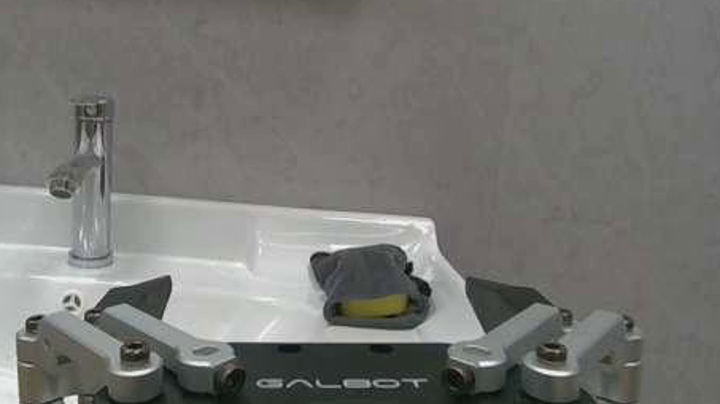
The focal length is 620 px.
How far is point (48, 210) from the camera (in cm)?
75.2
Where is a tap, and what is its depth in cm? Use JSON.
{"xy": [80, 180], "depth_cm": 61.1}
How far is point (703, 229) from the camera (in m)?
0.792
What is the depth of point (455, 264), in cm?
79.6
